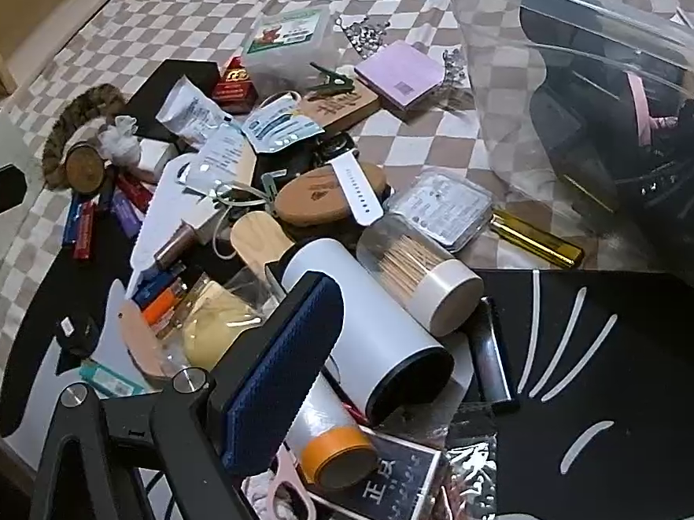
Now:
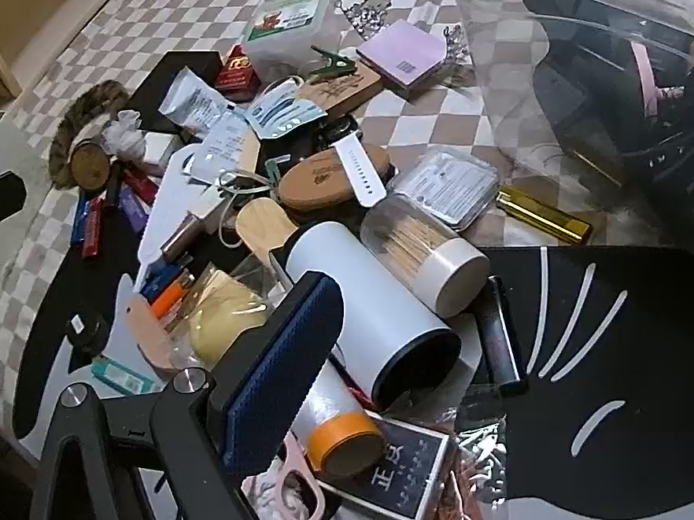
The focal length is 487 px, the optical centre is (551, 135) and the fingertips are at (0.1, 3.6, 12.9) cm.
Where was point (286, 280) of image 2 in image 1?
[282, 291]
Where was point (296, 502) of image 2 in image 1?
[287, 513]
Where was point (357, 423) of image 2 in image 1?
[350, 437]
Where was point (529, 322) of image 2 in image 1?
[521, 343]
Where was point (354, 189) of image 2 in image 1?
[351, 207]
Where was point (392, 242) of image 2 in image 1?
[387, 261]
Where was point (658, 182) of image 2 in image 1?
[650, 209]
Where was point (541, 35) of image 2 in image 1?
[538, 62]
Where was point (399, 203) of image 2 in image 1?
[395, 222]
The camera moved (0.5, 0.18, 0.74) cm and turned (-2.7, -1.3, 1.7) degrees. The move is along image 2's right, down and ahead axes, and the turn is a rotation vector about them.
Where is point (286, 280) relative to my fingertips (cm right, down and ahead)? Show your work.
In image 1: (282, 291)
Lens distortion: too large to triangulate
Estimated depth ≈ 27.6 cm
Right of the camera ≈ -17.4 cm
Down from the camera ≈ 9.5 cm
Offset = (right, down, depth) - fingertips = (-17.4, 9.5, 27.6) - (0.1, 3.6, 12.9) = (-17.5, 5.9, 14.7) cm
Between the fingers? no
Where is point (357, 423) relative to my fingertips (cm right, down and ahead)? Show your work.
In image 1: (350, 437)
Lens distortion: too large to triangulate
Estimated depth ≈ 20.3 cm
Right of the camera ≈ -9.9 cm
Down from the camera ≈ 14.7 cm
Offset = (right, down, depth) - fingertips = (-9.9, 14.7, 20.3) - (0.1, 3.6, 12.9) = (-10.0, 11.1, 7.4) cm
Between the fingers? no
